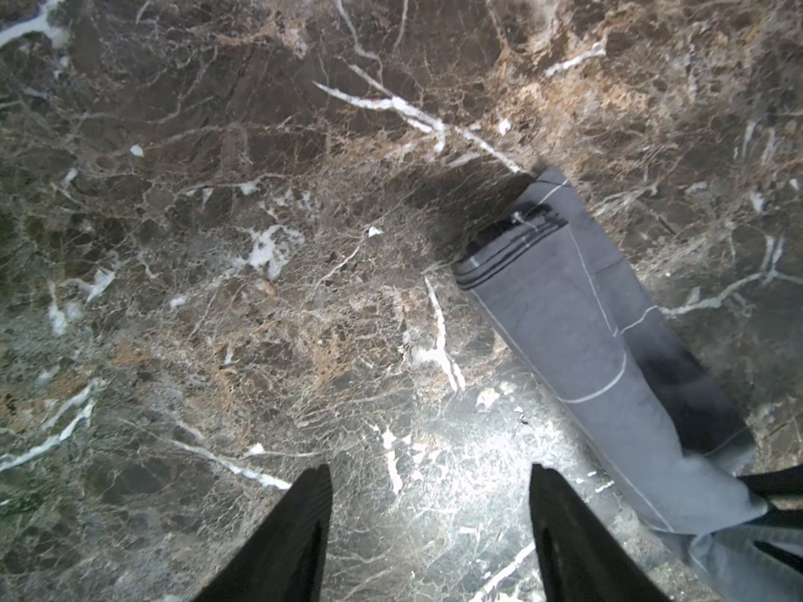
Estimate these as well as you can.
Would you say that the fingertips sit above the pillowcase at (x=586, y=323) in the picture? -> no
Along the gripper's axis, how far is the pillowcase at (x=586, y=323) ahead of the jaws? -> 7.6 centimetres
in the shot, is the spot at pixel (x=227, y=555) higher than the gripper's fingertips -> no
